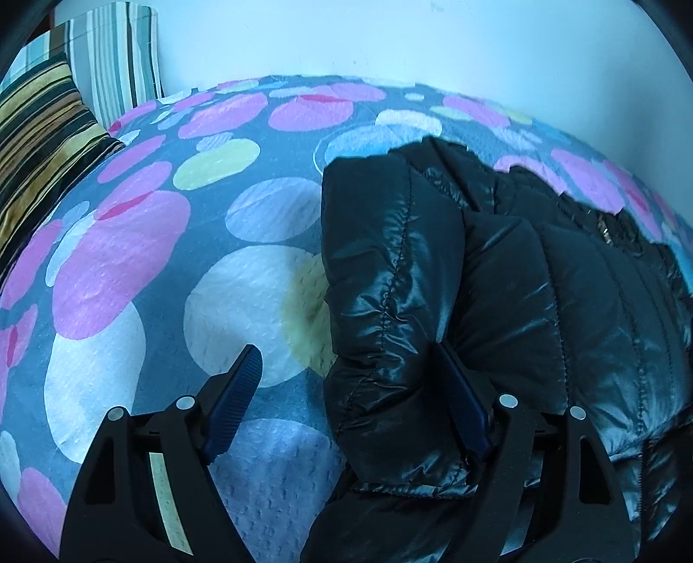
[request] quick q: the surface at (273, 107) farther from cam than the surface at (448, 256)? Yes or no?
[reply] Yes.
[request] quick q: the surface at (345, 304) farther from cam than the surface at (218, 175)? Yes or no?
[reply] No.
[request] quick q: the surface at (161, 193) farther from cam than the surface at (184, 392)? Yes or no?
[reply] Yes.
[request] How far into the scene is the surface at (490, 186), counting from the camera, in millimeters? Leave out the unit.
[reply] 155
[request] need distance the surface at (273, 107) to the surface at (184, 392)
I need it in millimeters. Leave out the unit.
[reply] 387
